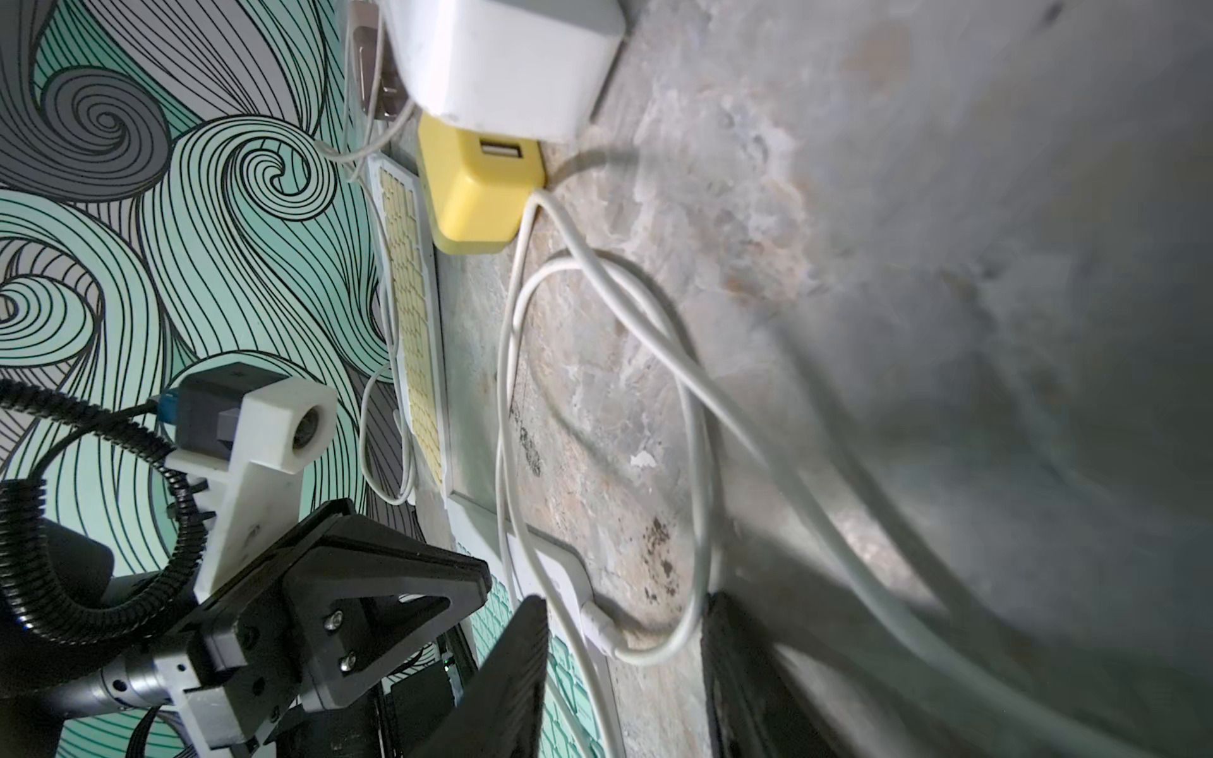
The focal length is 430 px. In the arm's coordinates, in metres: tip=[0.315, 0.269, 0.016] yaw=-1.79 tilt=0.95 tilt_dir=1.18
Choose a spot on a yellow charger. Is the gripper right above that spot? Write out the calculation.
Yellow charger: pixel (482, 172)
Going straight down, the gripper lands at: (684, 577)
Error right in the image ≈ -0.068 m
Error up in the image ≈ 0.091 m
Image right, in the arm's axes = (cos(yaw), sin(yaw)) = (cos(-1.79), sin(-1.79)) = (-0.217, -0.976)
Image up, in the arm's axes = (-sin(yaw), cos(yaw)) = (0.976, -0.217)
Move = error right × image right + error up × image up = -0.068 × (-0.217, -0.976) + 0.091 × (0.976, -0.217) = (0.104, 0.047) m
New position = tip + move = (0.315, 0.269) + (0.104, 0.047) = (0.419, 0.316) m
Distance to move = √(0.104² + 0.047²) = 0.114 m
Lined up (within 0.02 m)? 0.114 ≥ 0.02, so no
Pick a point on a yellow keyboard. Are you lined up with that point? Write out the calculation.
Yellow keyboard: pixel (402, 206)
Going straight down, the gripper lands at: (684, 577)
Error right in the image ≈ -0.268 m
Error up in the image ≈ 0.088 m
Image right, in the arm's axes = (cos(yaw), sin(yaw)) = (cos(-1.79), sin(-1.79)) = (-0.217, -0.976)
Image up, in the arm's axes = (-sin(yaw), cos(yaw)) = (0.976, -0.217)
Move = error right × image right + error up × image up = -0.268 × (-0.217, -0.976) + 0.088 × (0.976, -0.217) = (0.144, 0.242) m
New position = tip + move = (0.315, 0.269) + (0.144, 0.242) = (0.459, 0.511) m
Distance to move = √(0.144² + 0.242²) = 0.282 m
Lined up (within 0.02 m)? 0.282 ≥ 0.02, so no
